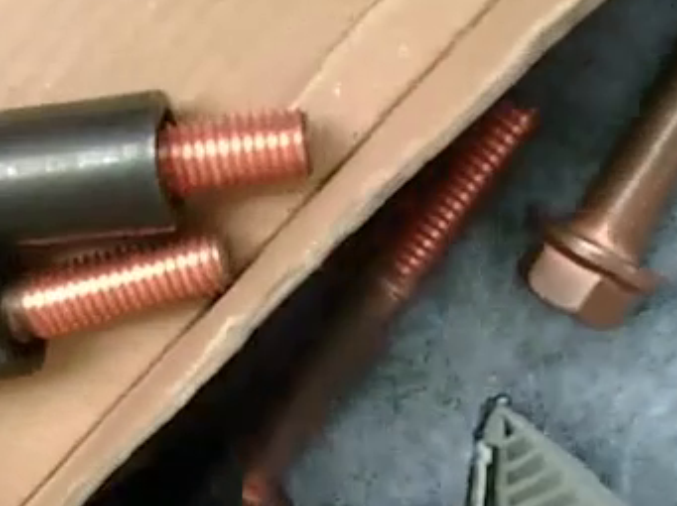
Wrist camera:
Suppose the picture is mirrored left-to-right. Is the copper bolt at (54, 302) then to the right or left of the copper-coloured hex-flange bolt at (588, 272)?

right

If this photo were printed and then turned round through a half circle, which side would the copper bolt at (54, 302) be on, left or right?

right

Suppose the arm on whichever side of the frame is closer handles the copper-coloured hex-flange bolt at (588, 272). Is that the right-side arm?

yes

